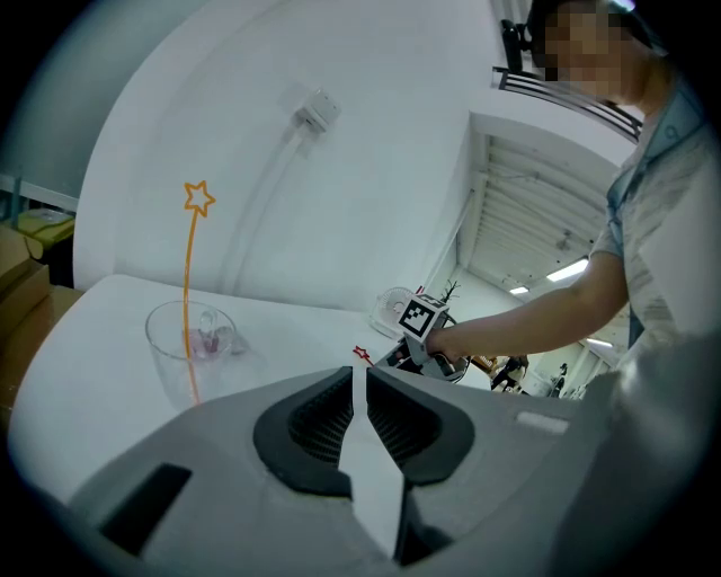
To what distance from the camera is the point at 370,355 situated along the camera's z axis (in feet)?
1.381

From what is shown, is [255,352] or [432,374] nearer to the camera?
[255,352]

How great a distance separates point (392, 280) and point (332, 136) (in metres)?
0.925

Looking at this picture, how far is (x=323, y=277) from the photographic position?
63.8 centimetres

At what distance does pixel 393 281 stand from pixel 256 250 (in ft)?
3.138

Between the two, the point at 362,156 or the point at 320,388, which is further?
the point at 362,156

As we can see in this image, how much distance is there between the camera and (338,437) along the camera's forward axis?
86 mm

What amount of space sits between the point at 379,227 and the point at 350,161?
0.330 metres

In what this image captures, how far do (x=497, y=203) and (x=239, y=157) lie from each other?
119.13 inches

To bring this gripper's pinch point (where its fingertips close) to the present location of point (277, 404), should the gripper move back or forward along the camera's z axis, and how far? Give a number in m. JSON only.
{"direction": "back", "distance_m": 0.049}

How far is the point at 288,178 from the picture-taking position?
0.370 meters

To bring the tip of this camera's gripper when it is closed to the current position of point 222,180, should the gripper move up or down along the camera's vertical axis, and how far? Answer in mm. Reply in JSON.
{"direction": "up", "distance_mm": 271}

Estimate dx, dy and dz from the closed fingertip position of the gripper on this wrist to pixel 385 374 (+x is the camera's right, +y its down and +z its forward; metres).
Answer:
(0.007, 0.000, -0.016)

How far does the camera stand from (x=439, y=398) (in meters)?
0.062

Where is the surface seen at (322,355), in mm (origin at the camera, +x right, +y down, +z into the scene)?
(-78, 145, 332)

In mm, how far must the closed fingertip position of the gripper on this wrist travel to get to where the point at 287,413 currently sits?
66

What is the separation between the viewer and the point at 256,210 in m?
0.352

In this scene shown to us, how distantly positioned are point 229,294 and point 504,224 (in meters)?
3.538

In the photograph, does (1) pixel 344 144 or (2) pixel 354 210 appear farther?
(2) pixel 354 210

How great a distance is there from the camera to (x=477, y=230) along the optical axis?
2.892 m

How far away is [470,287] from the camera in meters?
4.342

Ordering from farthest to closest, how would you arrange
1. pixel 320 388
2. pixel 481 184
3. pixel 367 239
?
pixel 481 184 > pixel 367 239 > pixel 320 388

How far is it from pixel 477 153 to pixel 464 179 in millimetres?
310

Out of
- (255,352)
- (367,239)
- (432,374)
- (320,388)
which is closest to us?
(320,388)

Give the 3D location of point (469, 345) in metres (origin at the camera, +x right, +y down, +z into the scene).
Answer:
(0.178, 0.099, 0.244)

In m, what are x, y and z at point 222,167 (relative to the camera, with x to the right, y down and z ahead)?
(-0.282, -0.242, 0.248)

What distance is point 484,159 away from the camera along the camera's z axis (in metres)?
1.293
